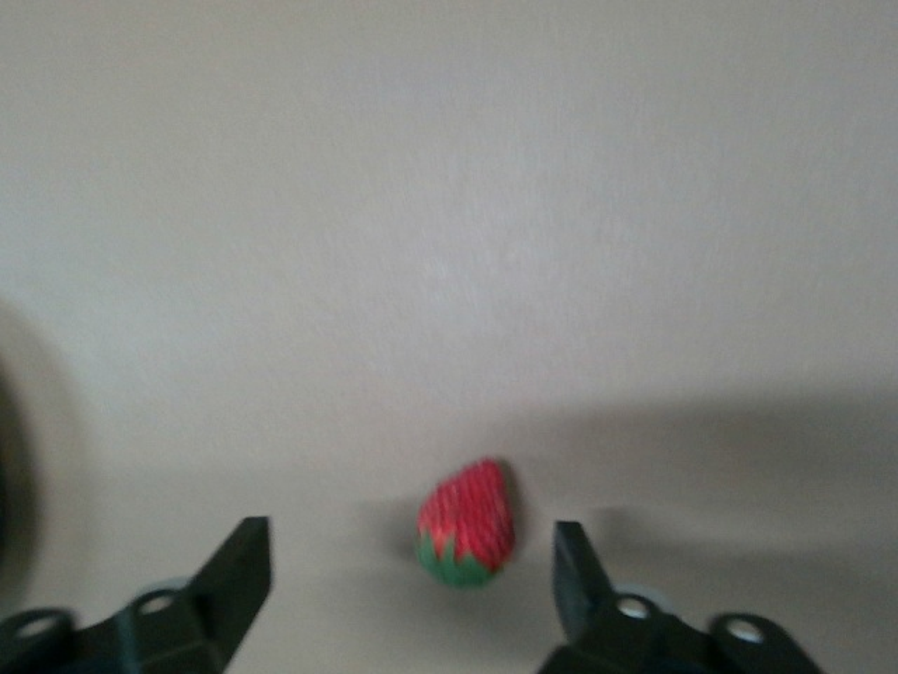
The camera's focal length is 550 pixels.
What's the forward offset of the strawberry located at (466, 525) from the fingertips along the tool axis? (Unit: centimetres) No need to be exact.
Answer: about 1 cm
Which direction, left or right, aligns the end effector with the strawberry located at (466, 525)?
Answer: right
